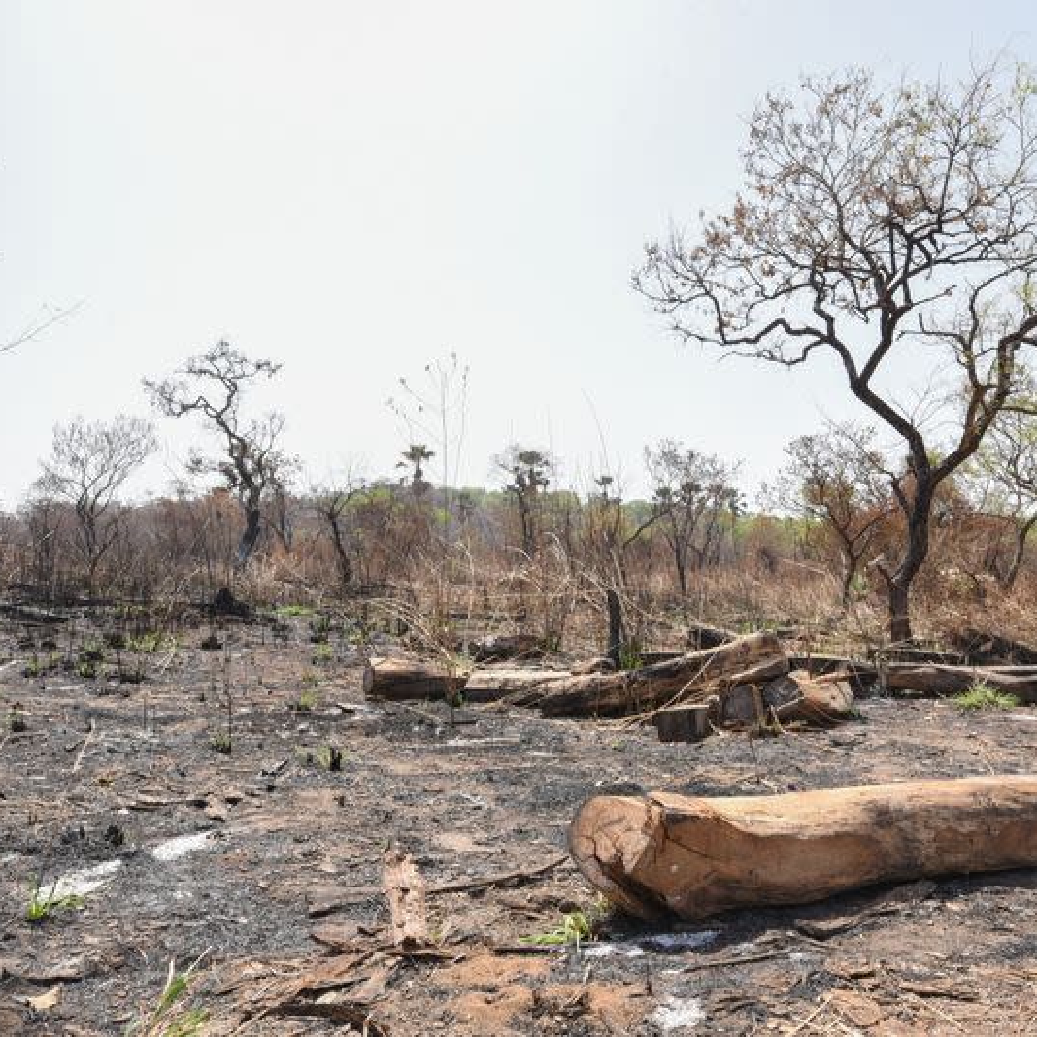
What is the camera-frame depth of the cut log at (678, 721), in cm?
583.2
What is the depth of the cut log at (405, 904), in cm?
284.3
